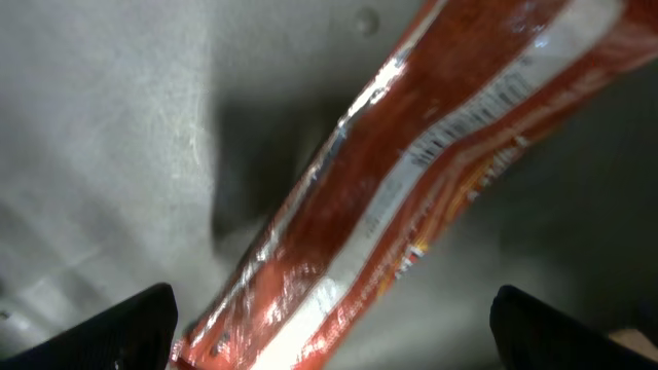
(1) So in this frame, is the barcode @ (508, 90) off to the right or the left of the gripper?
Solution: right
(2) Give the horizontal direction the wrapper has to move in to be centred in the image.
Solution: left
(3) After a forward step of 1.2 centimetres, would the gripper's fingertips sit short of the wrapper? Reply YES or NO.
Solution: YES
